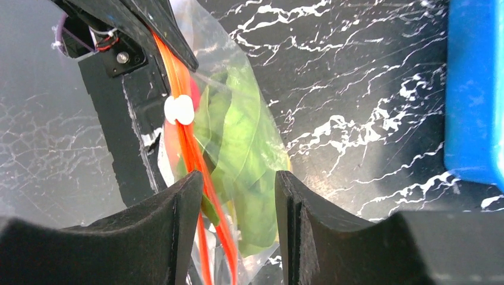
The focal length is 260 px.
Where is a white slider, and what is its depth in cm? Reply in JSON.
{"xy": [179, 108], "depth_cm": 13.7}
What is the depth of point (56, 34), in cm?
44.4
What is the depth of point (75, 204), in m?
0.391
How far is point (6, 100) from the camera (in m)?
0.432
